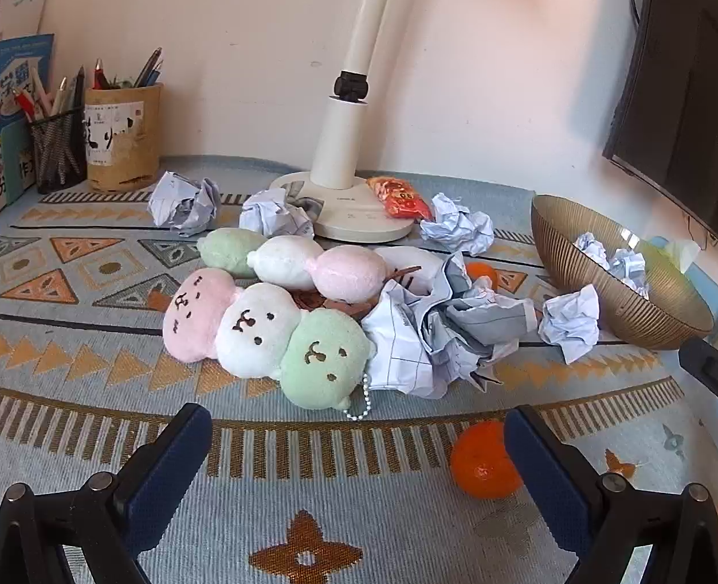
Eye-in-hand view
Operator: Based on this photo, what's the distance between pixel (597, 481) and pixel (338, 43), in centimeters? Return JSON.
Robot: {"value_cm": 45.7}
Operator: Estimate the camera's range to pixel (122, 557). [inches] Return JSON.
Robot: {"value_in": 1.5}
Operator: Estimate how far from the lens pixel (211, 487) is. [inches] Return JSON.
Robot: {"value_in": 4.9}
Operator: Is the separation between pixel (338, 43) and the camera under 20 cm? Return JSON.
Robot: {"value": false}
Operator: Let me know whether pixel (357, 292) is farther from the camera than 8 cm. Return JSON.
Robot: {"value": true}
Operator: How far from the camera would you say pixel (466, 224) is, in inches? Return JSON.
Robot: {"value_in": 12.6}
